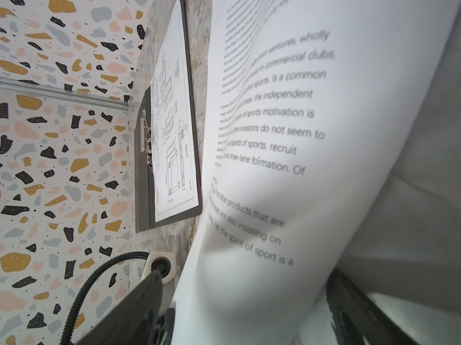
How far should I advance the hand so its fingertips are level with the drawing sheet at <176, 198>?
17.3 centimeters forward.
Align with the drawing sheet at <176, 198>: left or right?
Left!
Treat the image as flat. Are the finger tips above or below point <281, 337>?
Above.
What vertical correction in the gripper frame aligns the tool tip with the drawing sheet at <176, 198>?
7.6 centimeters down.
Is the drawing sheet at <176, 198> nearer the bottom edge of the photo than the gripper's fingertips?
No.
